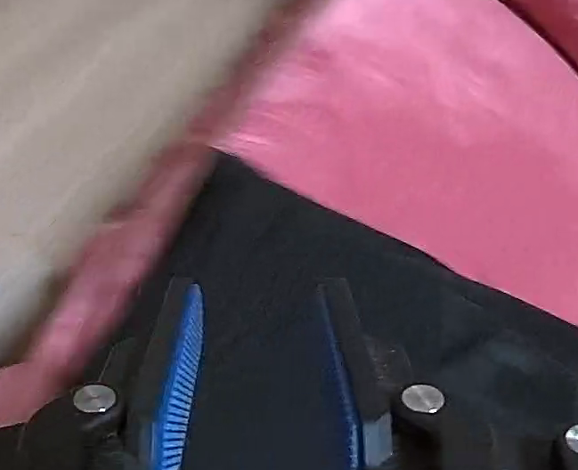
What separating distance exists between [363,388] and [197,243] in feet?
0.573

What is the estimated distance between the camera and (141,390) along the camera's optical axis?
80mm

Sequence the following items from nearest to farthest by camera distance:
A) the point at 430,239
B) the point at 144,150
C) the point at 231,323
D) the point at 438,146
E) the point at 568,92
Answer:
the point at 231,323, the point at 430,239, the point at 438,146, the point at 568,92, the point at 144,150

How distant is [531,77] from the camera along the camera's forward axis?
58.2 cm

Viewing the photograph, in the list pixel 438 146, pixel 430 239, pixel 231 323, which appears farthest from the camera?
pixel 438 146

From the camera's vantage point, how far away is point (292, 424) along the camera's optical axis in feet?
0.737

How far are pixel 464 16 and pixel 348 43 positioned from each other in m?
0.233

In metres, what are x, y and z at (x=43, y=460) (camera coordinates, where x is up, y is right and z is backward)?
(-0.031, -0.032, -0.063)

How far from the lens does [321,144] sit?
0.353 m

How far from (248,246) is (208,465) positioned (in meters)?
0.108

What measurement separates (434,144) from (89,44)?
0.727m

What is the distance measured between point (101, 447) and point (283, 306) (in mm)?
187

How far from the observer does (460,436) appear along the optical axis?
0.071m

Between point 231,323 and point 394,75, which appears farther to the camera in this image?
point 394,75

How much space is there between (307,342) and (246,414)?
0.165ft

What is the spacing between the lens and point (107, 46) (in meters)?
0.915

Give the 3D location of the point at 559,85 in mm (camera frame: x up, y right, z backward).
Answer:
(180, 353, -625)

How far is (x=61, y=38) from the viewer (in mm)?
866

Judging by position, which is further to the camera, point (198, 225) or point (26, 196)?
point (26, 196)

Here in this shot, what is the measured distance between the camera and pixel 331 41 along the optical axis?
0.433m

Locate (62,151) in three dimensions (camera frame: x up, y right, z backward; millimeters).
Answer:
(118, -340, -766)

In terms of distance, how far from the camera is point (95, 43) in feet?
2.956

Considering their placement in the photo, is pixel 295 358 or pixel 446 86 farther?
pixel 446 86
